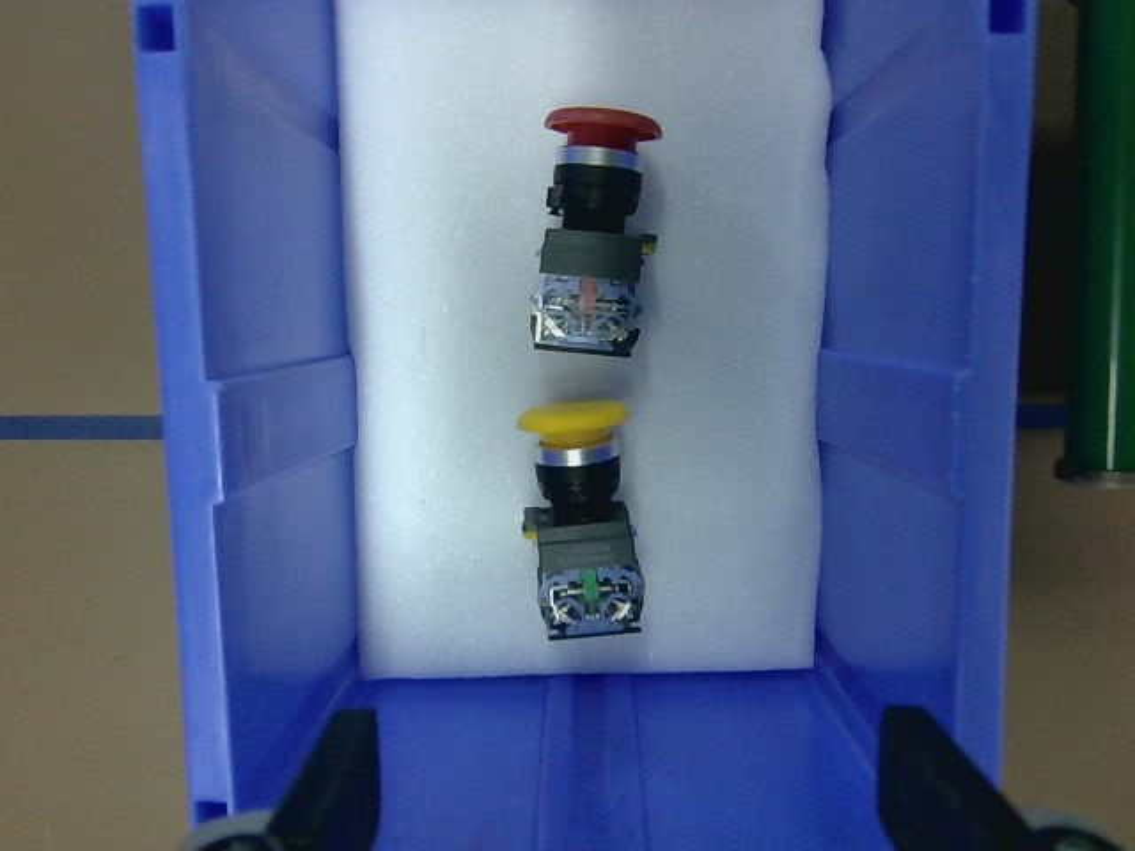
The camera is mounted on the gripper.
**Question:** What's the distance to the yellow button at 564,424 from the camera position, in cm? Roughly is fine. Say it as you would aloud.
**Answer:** Twenty-seven centimetres

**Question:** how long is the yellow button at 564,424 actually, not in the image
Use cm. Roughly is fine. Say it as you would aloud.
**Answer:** Three centimetres

